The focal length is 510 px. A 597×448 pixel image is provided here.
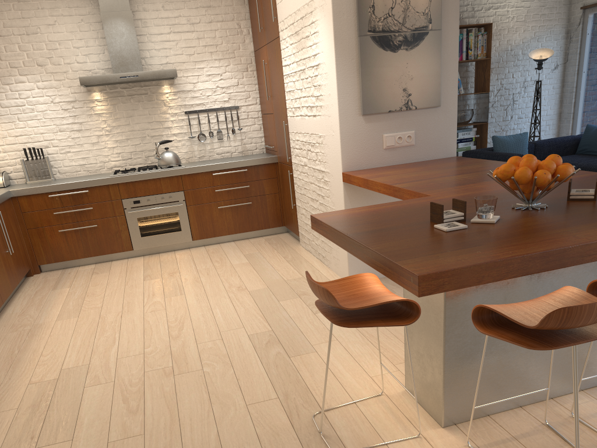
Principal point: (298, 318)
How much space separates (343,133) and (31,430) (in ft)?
9.47

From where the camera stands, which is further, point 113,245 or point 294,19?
point 113,245

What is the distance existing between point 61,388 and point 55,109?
3929 millimetres

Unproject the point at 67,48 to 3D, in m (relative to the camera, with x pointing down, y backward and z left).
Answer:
(-2.89, -5.45, 2.48)

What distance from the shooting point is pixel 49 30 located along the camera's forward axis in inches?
211

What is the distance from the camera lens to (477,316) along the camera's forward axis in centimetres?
198

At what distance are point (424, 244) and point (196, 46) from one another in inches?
200

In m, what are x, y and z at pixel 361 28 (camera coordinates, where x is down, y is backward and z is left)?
(-2.05, -3.59, -0.44)

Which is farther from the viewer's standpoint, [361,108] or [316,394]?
[361,108]

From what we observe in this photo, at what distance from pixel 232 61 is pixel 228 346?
13.4 feet

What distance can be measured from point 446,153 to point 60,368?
10.9 ft

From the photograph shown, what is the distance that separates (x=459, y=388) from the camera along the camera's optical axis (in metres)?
2.29

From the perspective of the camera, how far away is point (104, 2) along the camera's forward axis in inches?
202

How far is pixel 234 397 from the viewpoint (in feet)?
9.11

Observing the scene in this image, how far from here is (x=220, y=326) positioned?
3.71 metres

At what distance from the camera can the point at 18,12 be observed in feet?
17.1

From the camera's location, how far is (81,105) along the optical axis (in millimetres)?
5666

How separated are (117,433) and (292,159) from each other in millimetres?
3591

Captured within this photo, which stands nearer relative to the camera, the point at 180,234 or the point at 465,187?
the point at 465,187

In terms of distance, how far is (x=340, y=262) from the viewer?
441 centimetres

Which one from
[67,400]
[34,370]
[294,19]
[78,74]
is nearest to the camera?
[67,400]

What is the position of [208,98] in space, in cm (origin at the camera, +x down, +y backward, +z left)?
(-259, -600, 106)

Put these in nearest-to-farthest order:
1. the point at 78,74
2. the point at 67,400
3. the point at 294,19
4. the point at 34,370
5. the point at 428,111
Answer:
the point at 67,400 → the point at 34,370 → the point at 428,111 → the point at 294,19 → the point at 78,74
